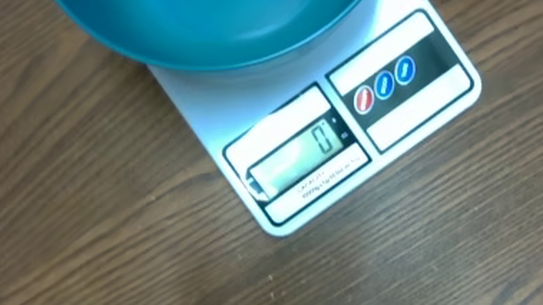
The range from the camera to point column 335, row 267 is 10.8 inches.
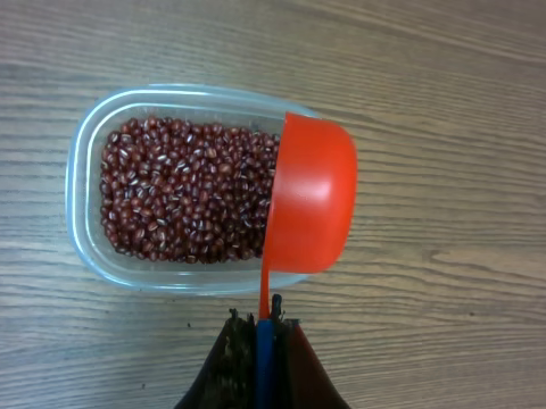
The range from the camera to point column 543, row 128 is 15.4 inches.
